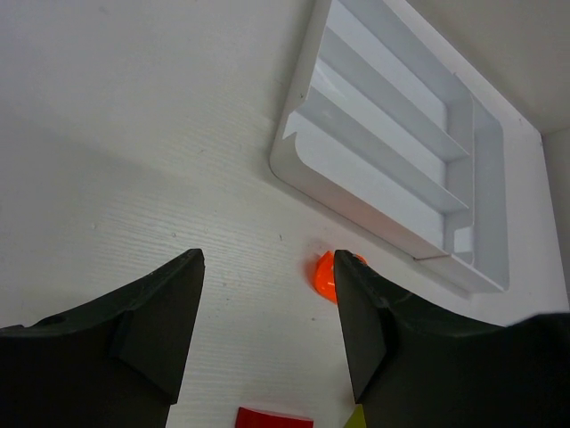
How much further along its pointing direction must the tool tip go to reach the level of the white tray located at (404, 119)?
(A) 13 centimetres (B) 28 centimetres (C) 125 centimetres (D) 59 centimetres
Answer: (B)
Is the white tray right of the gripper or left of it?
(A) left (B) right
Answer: (B)
